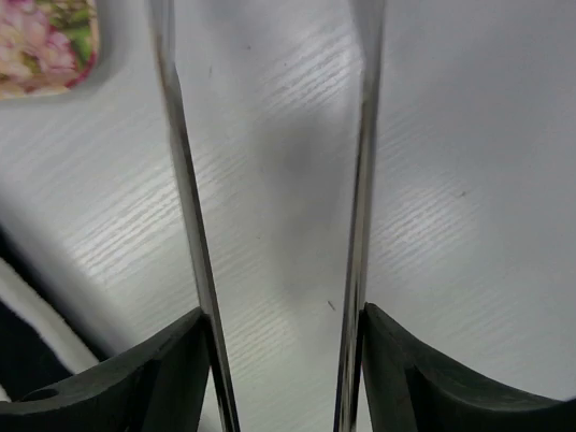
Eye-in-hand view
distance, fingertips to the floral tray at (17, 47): 16.4 centimetres.
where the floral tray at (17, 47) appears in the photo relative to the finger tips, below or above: Above.
